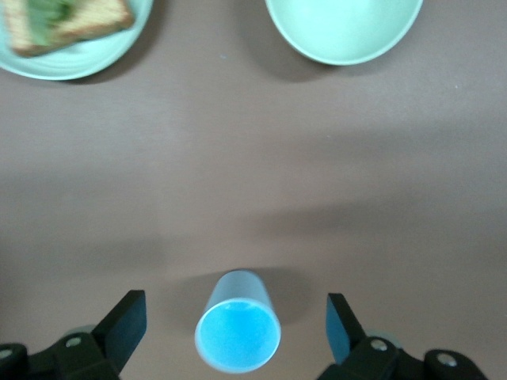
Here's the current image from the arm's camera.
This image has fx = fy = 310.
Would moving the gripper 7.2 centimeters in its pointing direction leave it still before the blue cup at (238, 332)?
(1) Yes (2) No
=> 1
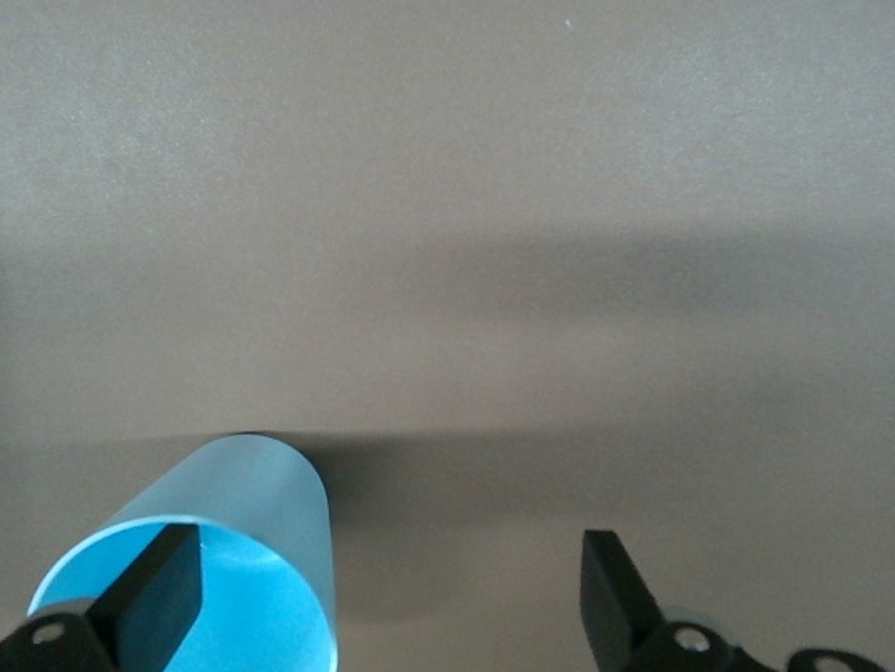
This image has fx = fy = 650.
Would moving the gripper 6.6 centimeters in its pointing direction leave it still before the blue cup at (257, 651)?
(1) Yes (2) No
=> 2
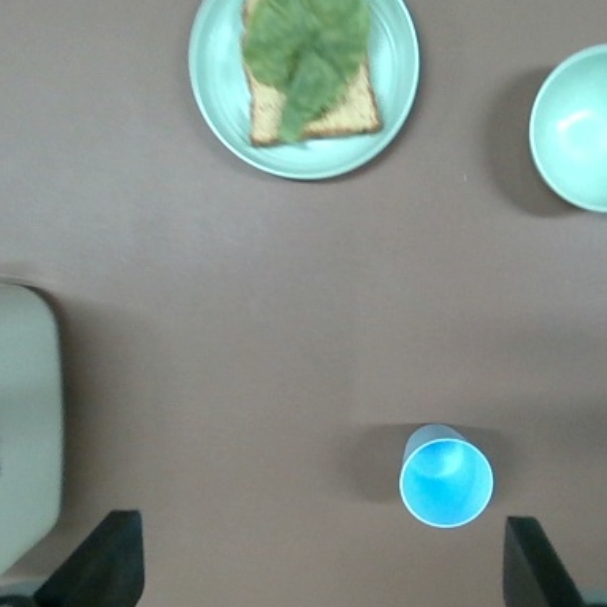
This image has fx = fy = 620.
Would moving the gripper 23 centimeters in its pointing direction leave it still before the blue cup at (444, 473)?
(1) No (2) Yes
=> 2
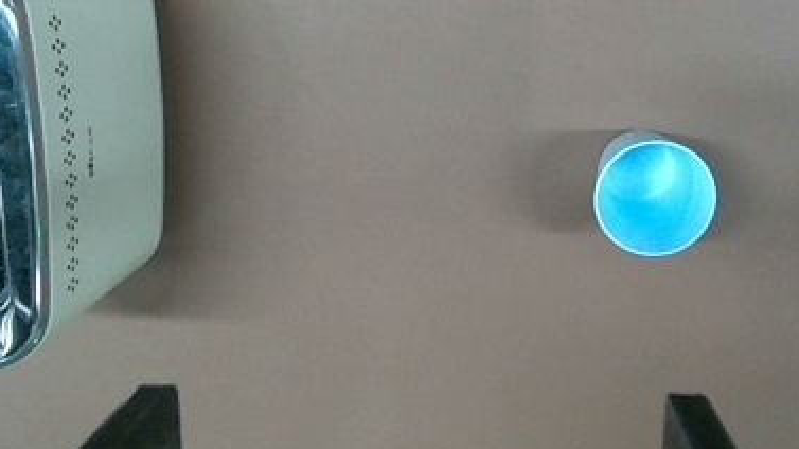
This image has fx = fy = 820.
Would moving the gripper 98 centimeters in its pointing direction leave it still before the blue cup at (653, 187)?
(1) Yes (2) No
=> 2
